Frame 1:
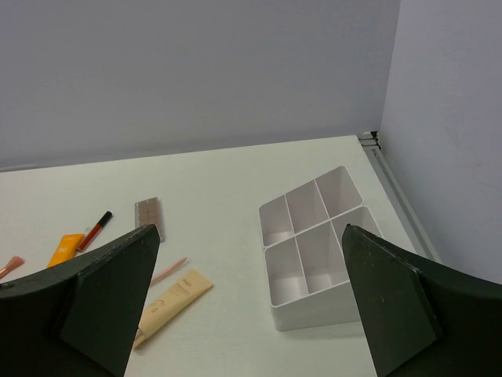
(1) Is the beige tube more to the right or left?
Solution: left
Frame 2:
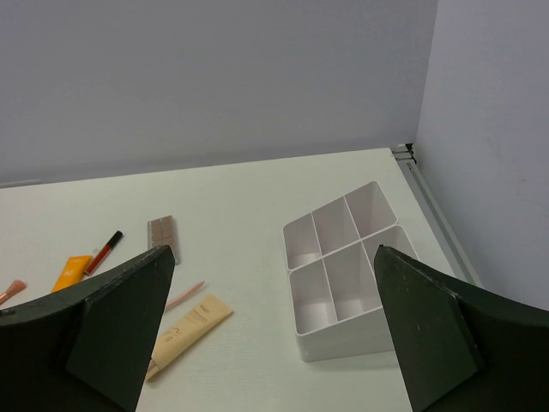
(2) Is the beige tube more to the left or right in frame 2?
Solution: left
